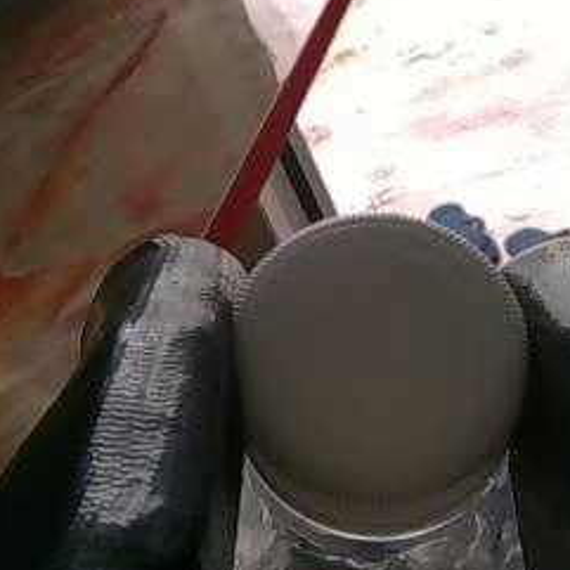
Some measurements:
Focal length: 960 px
Please work out how wide the white cap is. Give it in millimeters. Return JSON. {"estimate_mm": 26}
The white cap is how far from the camera in millimeters? Return JSON. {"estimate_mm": 86}
